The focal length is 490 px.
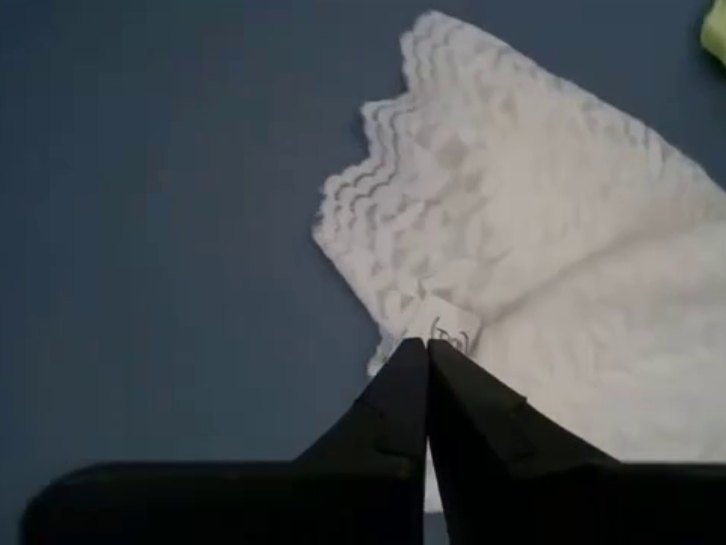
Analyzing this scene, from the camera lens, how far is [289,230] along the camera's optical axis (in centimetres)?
26.7

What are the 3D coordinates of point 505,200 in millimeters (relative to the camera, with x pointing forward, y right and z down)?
(303, 90, -45)

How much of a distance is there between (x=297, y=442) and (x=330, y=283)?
0.282 feet

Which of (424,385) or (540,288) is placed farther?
(540,288)

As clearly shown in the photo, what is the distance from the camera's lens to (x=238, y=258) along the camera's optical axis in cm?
25.8

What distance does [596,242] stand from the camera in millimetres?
321

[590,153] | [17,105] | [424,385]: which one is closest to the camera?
[424,385]

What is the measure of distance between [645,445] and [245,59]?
322 mm

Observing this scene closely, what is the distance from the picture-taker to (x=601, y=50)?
0.34 meters

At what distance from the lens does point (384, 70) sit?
287 millimetres

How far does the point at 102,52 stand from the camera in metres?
0.25

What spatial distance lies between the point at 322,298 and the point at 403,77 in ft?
0.46

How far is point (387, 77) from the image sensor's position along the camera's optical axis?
0.29 m

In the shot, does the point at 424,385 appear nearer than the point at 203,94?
Yes

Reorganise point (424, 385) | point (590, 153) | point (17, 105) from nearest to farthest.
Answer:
point (424, 385) < point (17, 105) < point (590, 153)

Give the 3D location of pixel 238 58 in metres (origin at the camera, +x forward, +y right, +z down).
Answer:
(0.264, -0.066, -0.113)

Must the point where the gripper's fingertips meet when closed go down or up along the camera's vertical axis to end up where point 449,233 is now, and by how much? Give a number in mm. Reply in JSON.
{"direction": "up", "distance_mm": 43}

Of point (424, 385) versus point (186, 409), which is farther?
point (186, 409)

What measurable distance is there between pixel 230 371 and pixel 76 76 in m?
0.16

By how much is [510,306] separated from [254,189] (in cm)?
16.6

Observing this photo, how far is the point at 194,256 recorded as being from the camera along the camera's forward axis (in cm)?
25.2

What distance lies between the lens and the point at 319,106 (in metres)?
0.28

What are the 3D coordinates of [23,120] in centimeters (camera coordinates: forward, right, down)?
(23.5, -15.7, -7.0)

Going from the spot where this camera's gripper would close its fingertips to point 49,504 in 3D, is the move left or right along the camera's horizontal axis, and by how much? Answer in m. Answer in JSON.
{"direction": "left", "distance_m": 0.040}

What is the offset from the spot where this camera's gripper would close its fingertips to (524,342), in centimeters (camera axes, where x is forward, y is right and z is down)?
(19.2, 8.4, 2.4)

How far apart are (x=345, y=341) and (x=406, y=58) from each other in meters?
0.17

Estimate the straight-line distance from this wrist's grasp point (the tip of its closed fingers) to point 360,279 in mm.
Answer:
167
